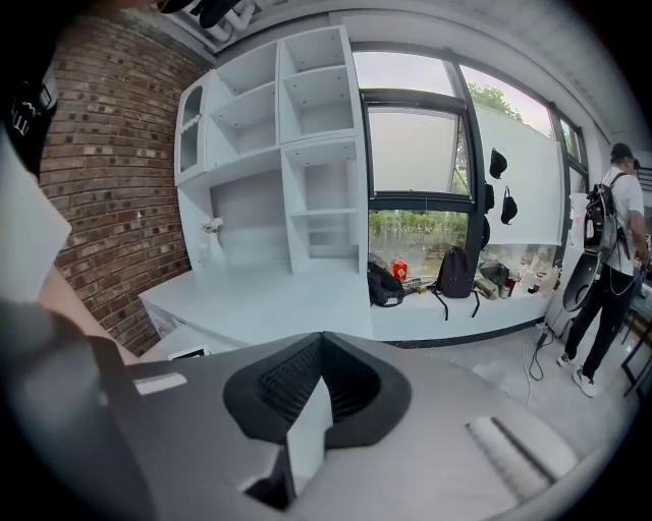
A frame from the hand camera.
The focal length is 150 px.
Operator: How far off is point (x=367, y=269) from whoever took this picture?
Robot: 55.9 cm
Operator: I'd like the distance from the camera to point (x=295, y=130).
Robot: 56.9 cm
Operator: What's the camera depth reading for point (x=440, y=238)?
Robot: 112.4 cm
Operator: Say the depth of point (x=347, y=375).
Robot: 7.6 cm
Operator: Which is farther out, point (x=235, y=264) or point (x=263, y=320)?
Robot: Point (x=235, y=264)
